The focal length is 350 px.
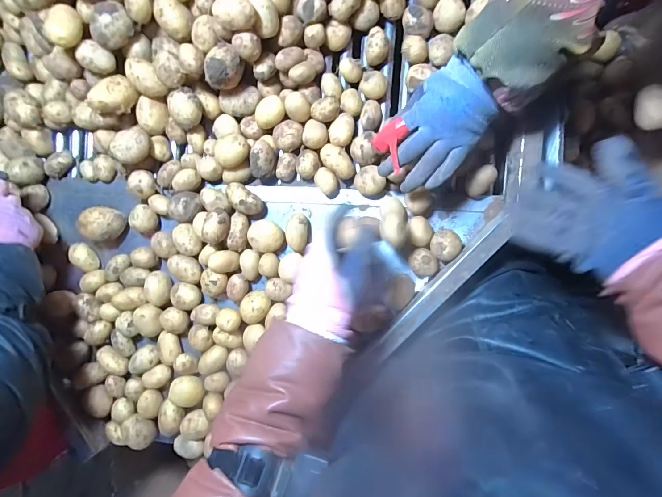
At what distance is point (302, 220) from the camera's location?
52.3cm

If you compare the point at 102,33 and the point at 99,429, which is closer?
the point at 102,33

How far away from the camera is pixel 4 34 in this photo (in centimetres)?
62.0

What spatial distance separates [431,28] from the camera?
0.506 metres

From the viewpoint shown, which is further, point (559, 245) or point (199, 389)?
point (199, 389)

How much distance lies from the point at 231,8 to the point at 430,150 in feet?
0.994

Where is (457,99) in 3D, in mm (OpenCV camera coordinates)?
(148, -174, 402)

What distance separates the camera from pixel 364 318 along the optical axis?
1.652ft

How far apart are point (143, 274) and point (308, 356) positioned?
0.389 m

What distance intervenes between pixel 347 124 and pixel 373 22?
15.4 centimetres

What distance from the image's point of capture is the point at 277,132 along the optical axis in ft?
1.716

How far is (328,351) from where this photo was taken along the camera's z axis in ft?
1.089

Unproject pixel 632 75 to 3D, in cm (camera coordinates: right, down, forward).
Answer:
(55.5, -31.8, 63.5)

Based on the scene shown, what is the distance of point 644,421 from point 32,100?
33.94 inches

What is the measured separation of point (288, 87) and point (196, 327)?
406 millimetres

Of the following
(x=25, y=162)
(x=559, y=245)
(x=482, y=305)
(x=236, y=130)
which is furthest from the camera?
(x=25, y=162)

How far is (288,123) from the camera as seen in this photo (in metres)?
0.522

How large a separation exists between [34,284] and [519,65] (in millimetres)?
666

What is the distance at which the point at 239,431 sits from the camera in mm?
319

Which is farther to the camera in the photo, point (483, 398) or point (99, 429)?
point (99, 429)

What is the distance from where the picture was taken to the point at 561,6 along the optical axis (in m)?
0.323

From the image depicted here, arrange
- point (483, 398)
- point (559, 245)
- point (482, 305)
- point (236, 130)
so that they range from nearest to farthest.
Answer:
1. point (483, 398)
2. point (559, 245)
3. point (482, 305)
4. point (236, 130)

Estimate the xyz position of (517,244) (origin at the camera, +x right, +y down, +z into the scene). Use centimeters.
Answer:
(23.2, -0.5, 42.9)
